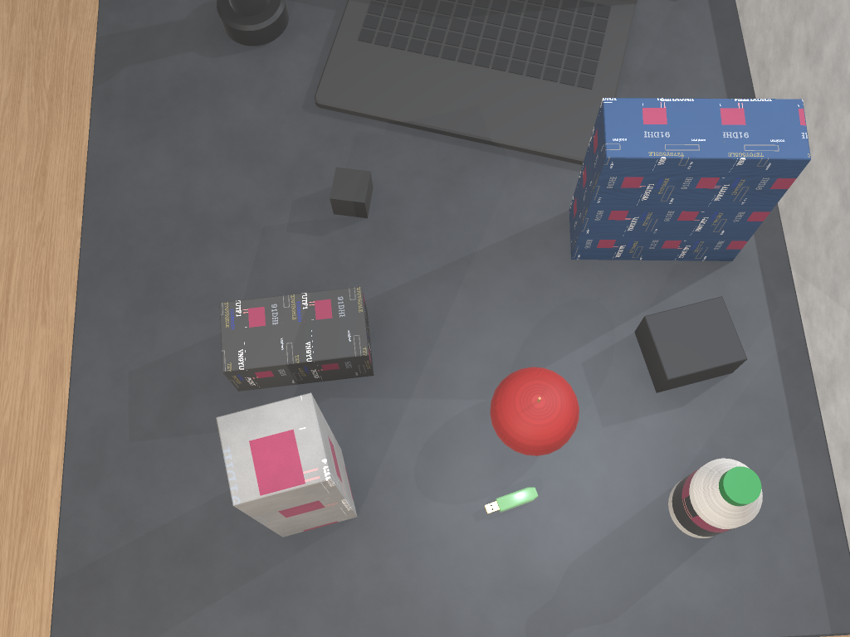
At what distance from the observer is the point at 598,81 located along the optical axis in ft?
3.217

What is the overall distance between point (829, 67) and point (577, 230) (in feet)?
3.156

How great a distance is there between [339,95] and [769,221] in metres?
0.473

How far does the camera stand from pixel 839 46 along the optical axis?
1541mm

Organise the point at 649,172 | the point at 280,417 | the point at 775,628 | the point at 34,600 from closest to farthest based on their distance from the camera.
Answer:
1. the point at 280,417
2. the point at 649,172
3. the point at 775,628
4. the point at 34,600

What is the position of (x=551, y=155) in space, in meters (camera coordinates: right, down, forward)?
(0.134, -0.172, 0.956)

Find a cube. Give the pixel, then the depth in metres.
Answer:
(351, 192), 0.914 metres

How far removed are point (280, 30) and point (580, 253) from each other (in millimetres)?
421

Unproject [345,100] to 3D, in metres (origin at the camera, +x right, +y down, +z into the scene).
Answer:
(-0.086, -0.235, 0.978)

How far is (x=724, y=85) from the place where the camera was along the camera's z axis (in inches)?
38.98

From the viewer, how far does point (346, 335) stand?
2.715 ft

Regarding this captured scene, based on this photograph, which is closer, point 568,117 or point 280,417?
point 280,417

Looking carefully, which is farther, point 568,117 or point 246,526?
point 568,117

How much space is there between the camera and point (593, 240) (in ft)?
2.886

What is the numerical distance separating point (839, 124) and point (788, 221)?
27.8 centimetres

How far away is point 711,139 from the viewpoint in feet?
2.399

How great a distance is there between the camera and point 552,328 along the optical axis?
2.954 feet

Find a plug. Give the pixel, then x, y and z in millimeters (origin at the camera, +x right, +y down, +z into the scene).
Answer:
(512, 500), at (81, 168, 834)

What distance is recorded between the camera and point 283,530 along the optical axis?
799 mm
